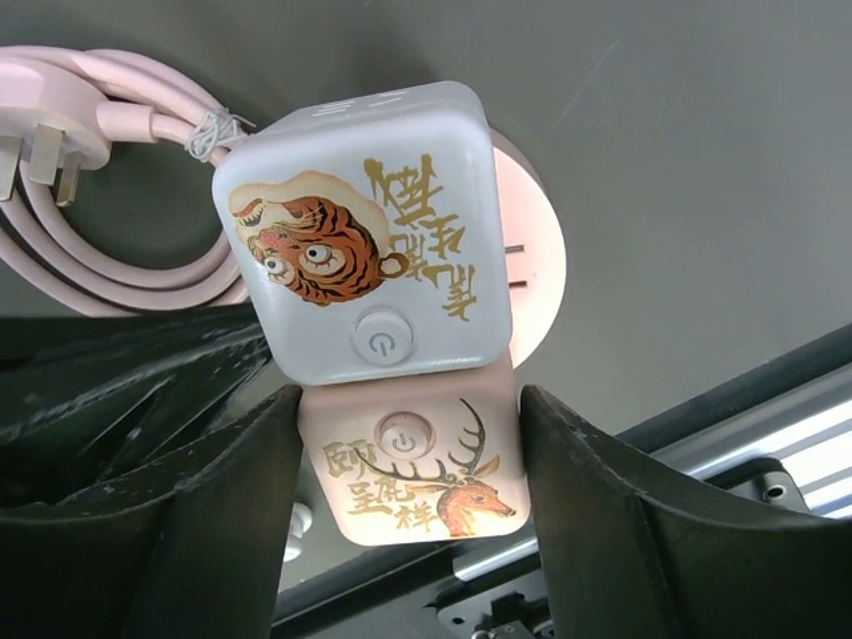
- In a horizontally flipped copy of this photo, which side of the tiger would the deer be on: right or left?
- Left.
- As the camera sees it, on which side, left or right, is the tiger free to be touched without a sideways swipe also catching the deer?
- Left.
